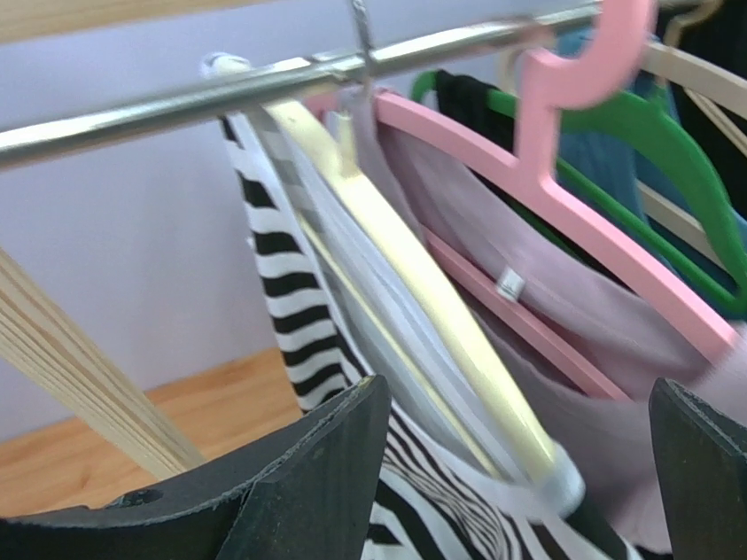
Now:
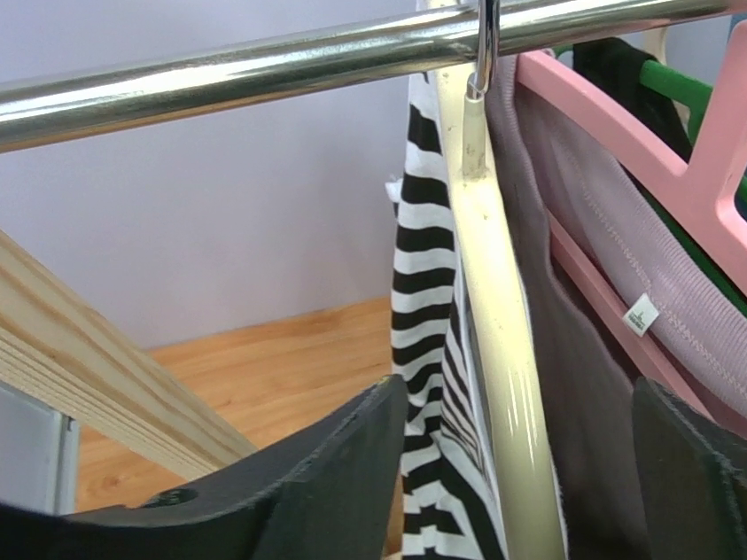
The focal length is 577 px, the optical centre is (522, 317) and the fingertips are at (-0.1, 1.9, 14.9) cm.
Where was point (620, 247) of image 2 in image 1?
[483, 236]
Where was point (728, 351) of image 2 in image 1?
[579, 294]
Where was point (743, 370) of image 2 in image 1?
[593, 307]
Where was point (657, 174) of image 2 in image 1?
[496, 168]
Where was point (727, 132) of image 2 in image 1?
[535, 126]
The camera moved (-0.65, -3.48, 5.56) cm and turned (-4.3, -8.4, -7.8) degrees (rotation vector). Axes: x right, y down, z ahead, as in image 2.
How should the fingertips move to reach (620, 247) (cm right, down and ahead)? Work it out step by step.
Match in image 1: (483, 236)
Lens distortion: small
Corrected for the turn = (483, 236) rotated by (4.3, 8.4, 7.8) degrees = (582, 192)
Shift in y = 192 - 247 = -55 px
Pixels from centre = 192 - 317 = -125 px
Depth = (focal length · move down - pixels from centre · move ahead) / shift = (577 · (-3.48) - (-125) · 5.56) / (-55) = (-2007.96 - (-695)) / (-55) = -1312.96 / (-55) = 23.9 cm
Right of the camera = (x - centre x) · depth / focal length = (620 - 522) · 23.9 / 577 = 4.1 cm
Down from the camera = (y - centre y) · depth / focal length = (247 - 317) · 23.9 / 577 = -2.9 cm
Offset = (right, down, depth) - fingertips = (4.1, -2.9, 23.9) - (-0.1, 1.9, 14.9) = (4.2, -4.8, 9.0) cm
Would the fingertips close on that exact spot? no
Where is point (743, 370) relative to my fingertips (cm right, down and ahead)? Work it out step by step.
Match in image 1: (593, 307)
Lens distortion: small
Corrected for the turn = (593, 307) rotated by (4.3, 8.4, 7.8) degrees = (685, 279)
Shift in y = 279 - 370 = -91 px
Pixels from centre = 279 - 317 = -38 px
Depth = (focal length · move down - pixels from centre · move ahead) / shift = (577 · (-3.48) - (-38) · 5.56) / (-91) = (-2007.96 - (-211.28)) / (-91) = -1796.68 / (-91) = 19.7 cm
Right of the camera = (x - centre x) · depth / focal length = (743 - 522) · 19.7 / 577 = 7.5 cm
Down from the camera = (y - centre y) · depth / focal length = (370 - 317) · 19.7 / 577 = 1.8 cm
Offset = (right, down, depth) - fingertips = (7.5, 1.8, 19.7) - (-0.1, 1.9, 14.9) = (7.6, -0.1, 4.8) cm
Would the fingertips close on that exact spot? no
